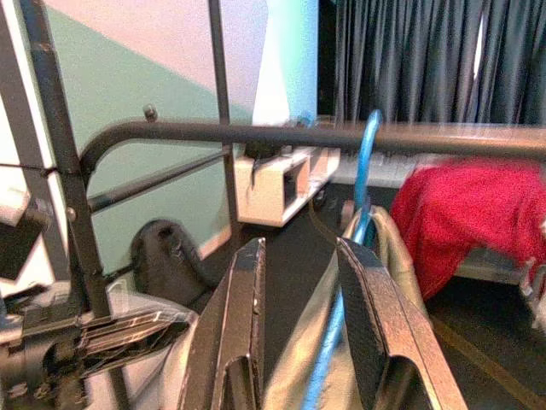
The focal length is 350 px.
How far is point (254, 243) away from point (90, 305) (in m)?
0.332

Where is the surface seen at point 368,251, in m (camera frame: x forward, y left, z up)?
(0.095, -0.026, -0.014)

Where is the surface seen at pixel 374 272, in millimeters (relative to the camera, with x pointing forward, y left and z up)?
(84, -25, -18)

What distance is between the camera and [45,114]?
309mm

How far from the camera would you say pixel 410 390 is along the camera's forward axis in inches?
2.61

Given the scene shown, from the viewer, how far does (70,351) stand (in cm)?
22.8

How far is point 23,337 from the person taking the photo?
0.726 ft

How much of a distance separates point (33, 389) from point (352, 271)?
0.768ft

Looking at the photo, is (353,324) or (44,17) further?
(44,17)

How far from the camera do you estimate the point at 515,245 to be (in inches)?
43.18

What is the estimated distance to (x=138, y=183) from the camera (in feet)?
1.438

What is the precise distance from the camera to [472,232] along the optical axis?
1.134 meters

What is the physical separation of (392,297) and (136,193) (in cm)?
40.7

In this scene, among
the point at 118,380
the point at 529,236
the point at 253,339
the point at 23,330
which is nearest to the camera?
the point at 253,339

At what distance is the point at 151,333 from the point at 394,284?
185 mm

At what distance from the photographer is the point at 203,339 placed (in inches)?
2.77

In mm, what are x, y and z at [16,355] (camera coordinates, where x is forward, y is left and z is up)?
(214, 160, -97)

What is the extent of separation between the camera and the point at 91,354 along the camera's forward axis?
0.233 meters

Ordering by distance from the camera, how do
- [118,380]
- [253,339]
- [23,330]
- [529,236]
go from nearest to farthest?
[253,339]
[23,330]
[118,380]
[529,236]

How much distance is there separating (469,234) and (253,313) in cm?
124.8

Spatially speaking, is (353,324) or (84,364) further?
(84,364)

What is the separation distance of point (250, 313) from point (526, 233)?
130.7 centimetres

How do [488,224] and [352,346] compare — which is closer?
[352,346]
